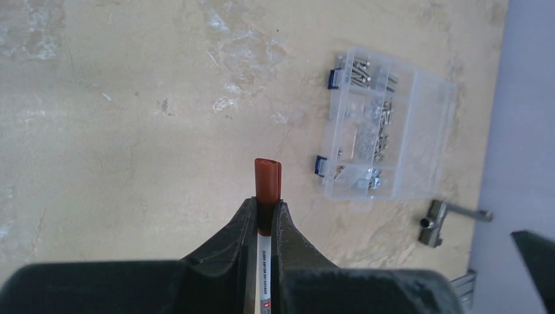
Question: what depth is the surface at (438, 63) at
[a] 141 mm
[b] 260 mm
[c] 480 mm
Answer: [c] 480 mm

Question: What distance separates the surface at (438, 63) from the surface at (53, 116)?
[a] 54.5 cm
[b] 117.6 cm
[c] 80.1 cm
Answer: [a] 54.5 cm

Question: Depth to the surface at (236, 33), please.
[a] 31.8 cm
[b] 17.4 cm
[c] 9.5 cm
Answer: [a] 31.8 cm

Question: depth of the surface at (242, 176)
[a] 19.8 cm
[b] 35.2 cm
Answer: [b] 35.2 cm

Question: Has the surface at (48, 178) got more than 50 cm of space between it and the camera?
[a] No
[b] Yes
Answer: [a] No

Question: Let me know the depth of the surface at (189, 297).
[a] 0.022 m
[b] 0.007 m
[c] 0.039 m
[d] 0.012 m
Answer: [c] 0.039 m

